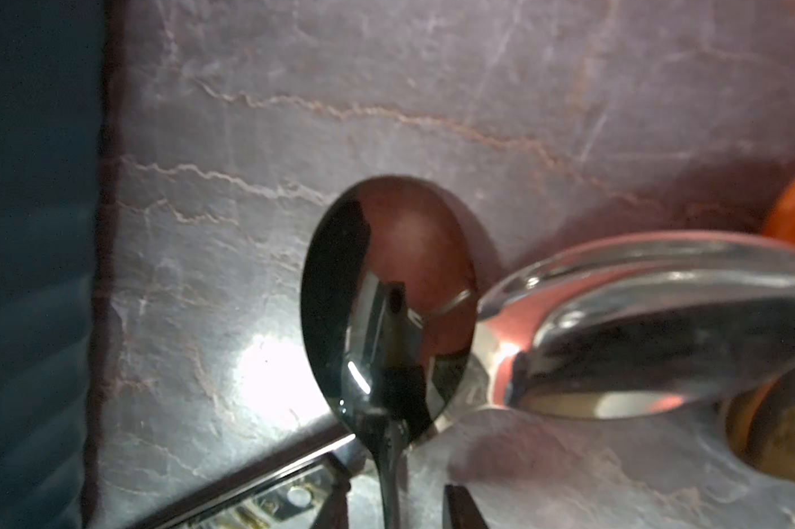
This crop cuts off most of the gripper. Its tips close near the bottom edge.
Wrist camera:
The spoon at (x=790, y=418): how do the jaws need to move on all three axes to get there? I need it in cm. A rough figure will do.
8cm right, 3cm up and 0cm back.
